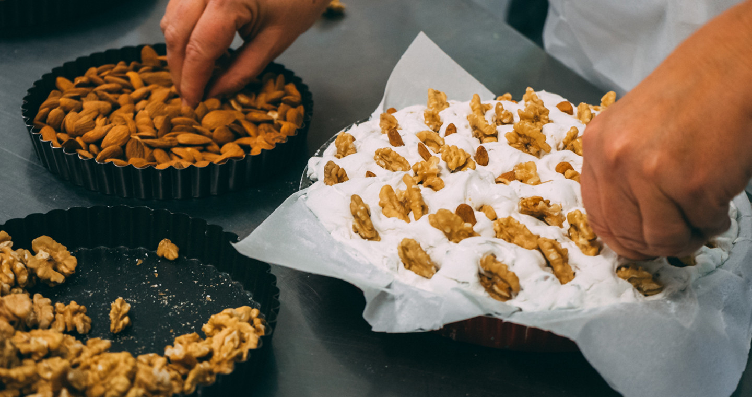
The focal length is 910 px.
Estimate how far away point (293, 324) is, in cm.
54.8
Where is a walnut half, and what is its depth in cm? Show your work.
Pixel: (640, 280)
Edges: (619, 268), (660, 291)
Apparent size = √((660 − 619)² + (291 − 268)²) = 47 px
Actual size ≈ 2.7 cm
Distance from the camera = focal length × actual size ÷ apparent size = 910 × 2.7 ÷ 47 = 52.3 cm
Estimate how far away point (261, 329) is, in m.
0.511
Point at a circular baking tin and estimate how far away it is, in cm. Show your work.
Pixel: (151, 174)
Edges: (27, 127), (289, 163)
Apparent size = √((289 − 27)² + (163 − 127)²) = 264 px
Actual size ≈ 18.2 cm
Distance from the camera = focal length × actual size ÷ apparent size = 910 × 18.2 ÷ 264 = 62.7 cm
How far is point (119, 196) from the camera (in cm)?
62.6
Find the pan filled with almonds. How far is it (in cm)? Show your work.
Pixel: (157, 130)
Edges: (24, 119), (304, 135)
Apparent size = √((304 − 24)² + (135 − 119)²) = 280 px
Actual size ≈ 20.0 cm
Distance from the camera = focal length × actual size ÷ apparent size = 910 × 20.0 ÷ 280 = 65.0 cm
